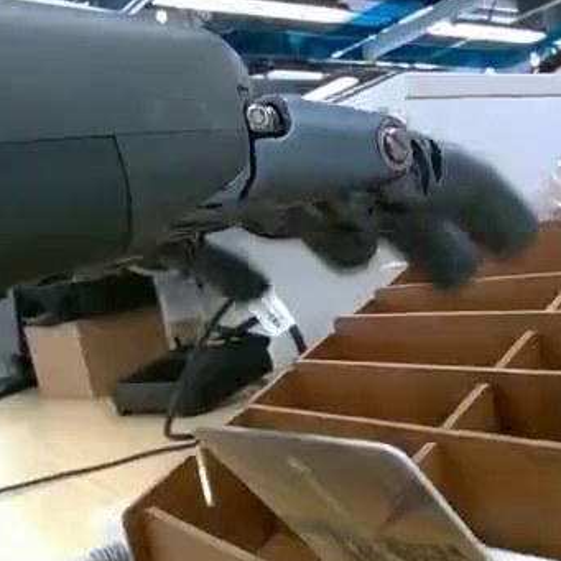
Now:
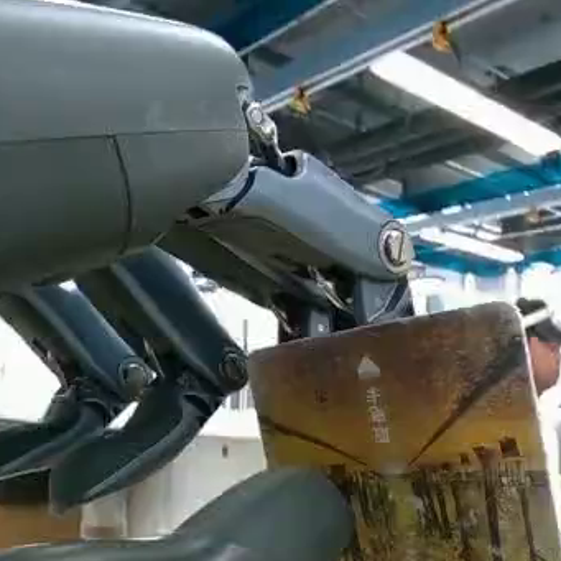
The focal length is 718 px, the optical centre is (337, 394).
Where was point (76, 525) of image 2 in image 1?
[160, 332]
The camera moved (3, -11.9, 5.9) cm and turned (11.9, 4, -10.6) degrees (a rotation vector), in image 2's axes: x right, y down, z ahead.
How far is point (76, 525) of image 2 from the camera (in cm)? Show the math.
Match in image 1: (160, 332)
Lens distortion: small
Without the rotation = (160, 332) rotated by (-11.9, -4, 10.6) degrees = (107, 444)
Shift in y = 444 − 525 = -81 px
Pixels from centre = 444 − 394 = 50 px
Depth = (focal length × move down − pixels from centre × move ahead) ÷ shift = (718 × (-11.9) − 50 × 5.9) ÷ (-81) = (-8544.2 − 295) ÷ (-81) = -8839.2 ÷ (-81) = 109.1 cm
